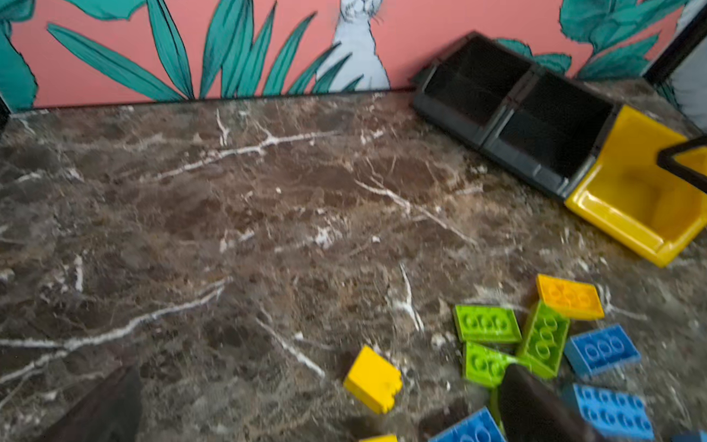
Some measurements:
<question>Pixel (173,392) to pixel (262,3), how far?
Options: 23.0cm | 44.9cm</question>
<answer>44.9cm</answer>
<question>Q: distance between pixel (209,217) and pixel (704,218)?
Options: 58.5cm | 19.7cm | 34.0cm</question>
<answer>58.5cm</answer>
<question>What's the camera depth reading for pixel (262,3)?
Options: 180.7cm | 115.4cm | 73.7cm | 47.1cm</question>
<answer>47.1cm</answer>
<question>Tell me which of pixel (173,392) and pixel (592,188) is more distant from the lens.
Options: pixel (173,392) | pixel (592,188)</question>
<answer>pixel (592,188)</answer>
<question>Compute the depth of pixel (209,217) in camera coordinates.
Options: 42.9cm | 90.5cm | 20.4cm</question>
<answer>42.9cm</answer>
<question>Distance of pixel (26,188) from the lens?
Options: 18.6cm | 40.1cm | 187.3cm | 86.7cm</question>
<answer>40.1cm</answer>
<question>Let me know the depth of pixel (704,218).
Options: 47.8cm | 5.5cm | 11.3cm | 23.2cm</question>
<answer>47.8cm</answer>
